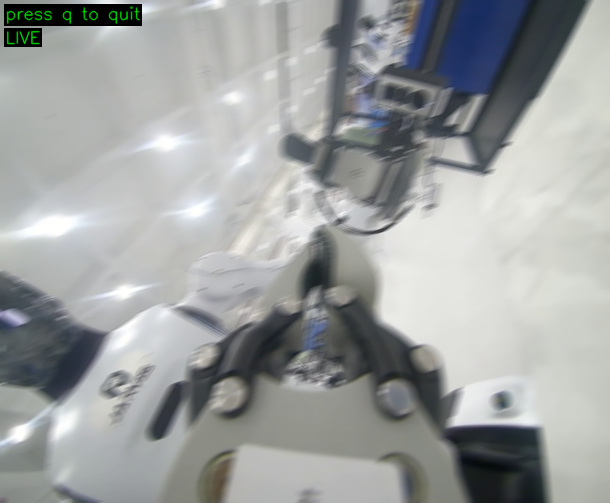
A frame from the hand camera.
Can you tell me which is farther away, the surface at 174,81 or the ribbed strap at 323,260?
surface at 174,81
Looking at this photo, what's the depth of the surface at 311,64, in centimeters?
620
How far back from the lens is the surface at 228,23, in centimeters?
386
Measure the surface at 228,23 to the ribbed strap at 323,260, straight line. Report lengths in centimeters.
565
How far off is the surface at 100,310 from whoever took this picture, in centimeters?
369
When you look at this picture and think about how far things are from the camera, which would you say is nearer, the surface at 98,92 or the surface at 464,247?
surface at 464,247
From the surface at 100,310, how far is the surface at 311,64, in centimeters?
757
